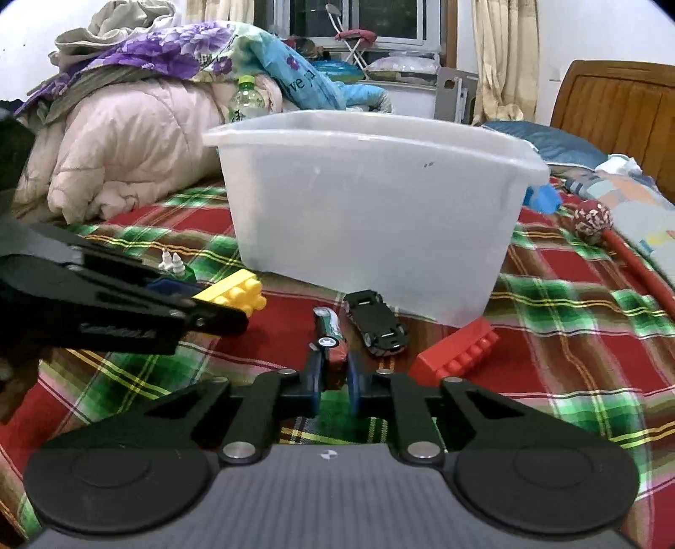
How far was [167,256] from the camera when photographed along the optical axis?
0.875ft

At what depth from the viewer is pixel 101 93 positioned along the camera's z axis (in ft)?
1.185

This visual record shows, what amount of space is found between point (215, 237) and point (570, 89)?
1687mm

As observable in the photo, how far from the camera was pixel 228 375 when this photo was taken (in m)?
0.193

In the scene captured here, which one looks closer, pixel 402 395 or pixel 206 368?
pixel 402 395

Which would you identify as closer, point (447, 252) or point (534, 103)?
point (447, 252)

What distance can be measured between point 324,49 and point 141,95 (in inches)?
94.39

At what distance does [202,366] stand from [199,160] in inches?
17.00

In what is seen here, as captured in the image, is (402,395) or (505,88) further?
(505,88)

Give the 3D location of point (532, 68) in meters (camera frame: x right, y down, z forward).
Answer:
(1.302, -1.396, 1.370)

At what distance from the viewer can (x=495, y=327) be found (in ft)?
0.759

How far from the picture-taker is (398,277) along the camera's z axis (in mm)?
234

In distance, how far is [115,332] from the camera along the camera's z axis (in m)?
0.098

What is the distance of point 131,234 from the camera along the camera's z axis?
0.367m

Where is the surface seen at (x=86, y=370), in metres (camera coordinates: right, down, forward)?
(-0.193, 0.069, 0.184)

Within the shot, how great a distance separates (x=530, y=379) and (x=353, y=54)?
2.607 meters

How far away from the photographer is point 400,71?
178.3 centimetres

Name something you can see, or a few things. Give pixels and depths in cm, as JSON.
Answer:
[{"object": "red-green toy car", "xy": [330, 338], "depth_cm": 14.0}, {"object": "container", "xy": [371, 210], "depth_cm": 21.1}, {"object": "yellow block", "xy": [233, 291], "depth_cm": 18.7}]
